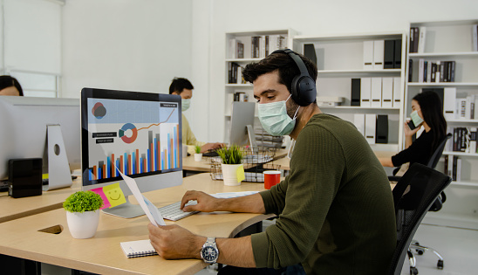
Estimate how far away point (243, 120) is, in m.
3.55
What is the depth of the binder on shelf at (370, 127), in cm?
462.1
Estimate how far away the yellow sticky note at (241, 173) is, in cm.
221.3
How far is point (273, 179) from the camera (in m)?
2.12
